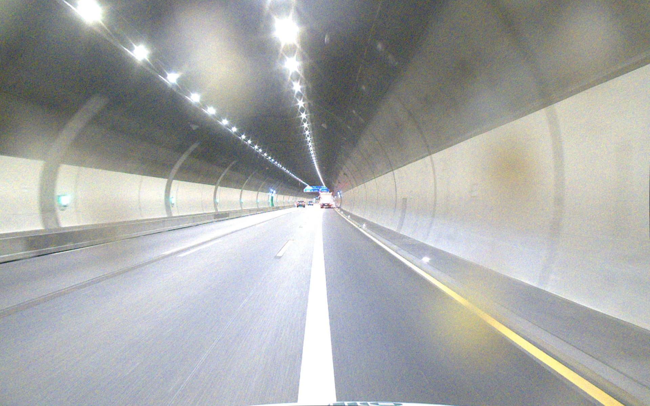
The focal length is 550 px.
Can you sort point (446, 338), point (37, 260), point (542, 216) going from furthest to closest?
1. point (37, 260)
2. point (542, 216)
3. point (446, 338)

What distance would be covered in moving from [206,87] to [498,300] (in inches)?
1065

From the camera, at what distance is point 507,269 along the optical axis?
36.0 ft

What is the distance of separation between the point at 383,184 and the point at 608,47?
90.4 ft

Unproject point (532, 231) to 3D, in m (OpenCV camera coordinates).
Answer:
(3.81, 0.57, 10.31)

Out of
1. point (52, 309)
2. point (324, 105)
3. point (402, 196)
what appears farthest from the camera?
point (324, 105)

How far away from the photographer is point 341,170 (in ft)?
230

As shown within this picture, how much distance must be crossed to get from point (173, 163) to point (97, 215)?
13561 mm

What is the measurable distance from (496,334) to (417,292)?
288 cm

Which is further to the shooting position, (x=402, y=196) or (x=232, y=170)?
(x=232, y=170)

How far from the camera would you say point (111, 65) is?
2323 cm

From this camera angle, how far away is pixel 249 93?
3593 centimetres

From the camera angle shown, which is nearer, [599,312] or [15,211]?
[599,312]

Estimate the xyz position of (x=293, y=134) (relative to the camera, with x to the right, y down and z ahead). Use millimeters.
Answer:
(-3907, -6518, 57557)

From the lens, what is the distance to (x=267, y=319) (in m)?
7.01

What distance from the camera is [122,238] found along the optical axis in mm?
20022

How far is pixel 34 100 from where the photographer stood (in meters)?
20.9

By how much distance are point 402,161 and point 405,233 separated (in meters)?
3.31

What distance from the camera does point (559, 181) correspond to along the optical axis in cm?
931

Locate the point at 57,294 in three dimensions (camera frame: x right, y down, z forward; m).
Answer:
(-4.26, 1.41, 8.53)

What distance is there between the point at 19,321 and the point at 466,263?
9484mm

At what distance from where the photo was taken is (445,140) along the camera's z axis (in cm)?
1673
